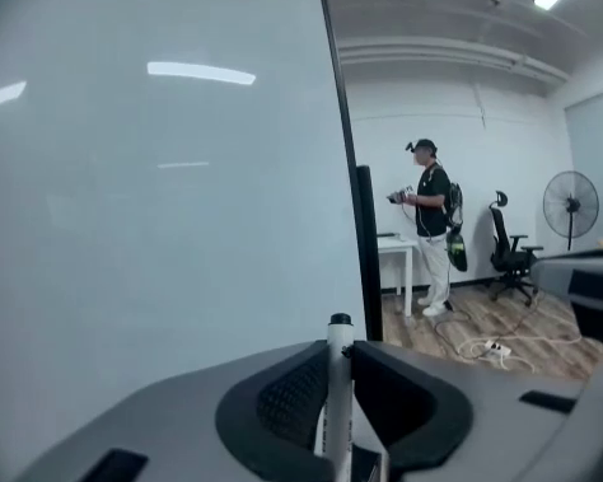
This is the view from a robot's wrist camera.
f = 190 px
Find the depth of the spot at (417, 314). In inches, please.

66.3

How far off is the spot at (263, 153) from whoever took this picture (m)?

0.116

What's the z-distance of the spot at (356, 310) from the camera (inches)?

8.7

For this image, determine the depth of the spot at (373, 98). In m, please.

1.920

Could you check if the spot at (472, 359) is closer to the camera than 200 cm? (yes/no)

yes

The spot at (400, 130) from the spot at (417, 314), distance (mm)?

2127

